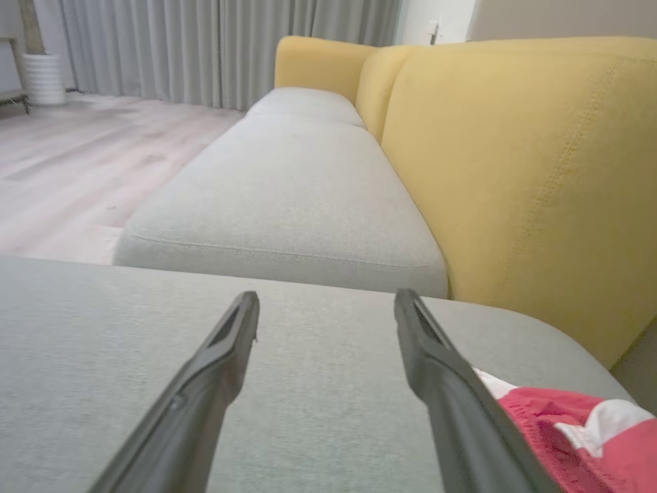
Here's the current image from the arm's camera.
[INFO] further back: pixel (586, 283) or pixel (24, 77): Pixel (24, 77)
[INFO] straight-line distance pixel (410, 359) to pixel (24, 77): 11.0 ft
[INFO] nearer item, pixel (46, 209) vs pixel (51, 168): Pixel (46, 209)
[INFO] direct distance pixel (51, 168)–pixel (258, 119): 3.6 ft
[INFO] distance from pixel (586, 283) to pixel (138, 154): 6.9 ft
